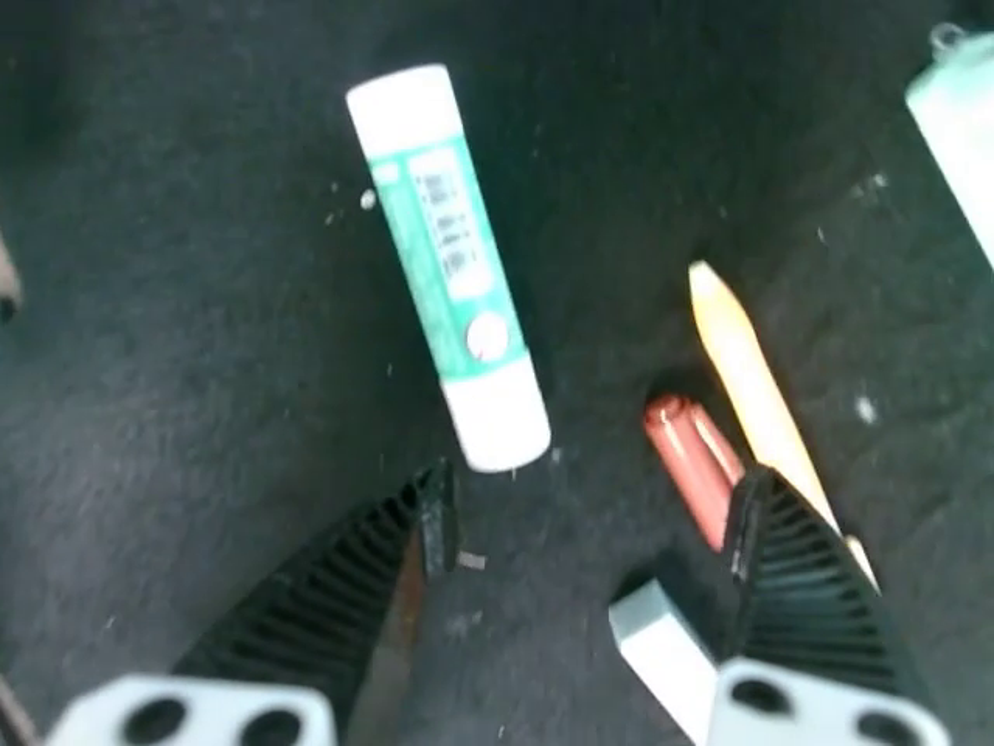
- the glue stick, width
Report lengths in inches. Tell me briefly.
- Around 0.8 inches across.
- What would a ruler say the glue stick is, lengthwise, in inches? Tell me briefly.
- Roughly 3.4 inches.
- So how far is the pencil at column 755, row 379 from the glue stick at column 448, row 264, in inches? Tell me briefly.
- About 3.0 inches apart.
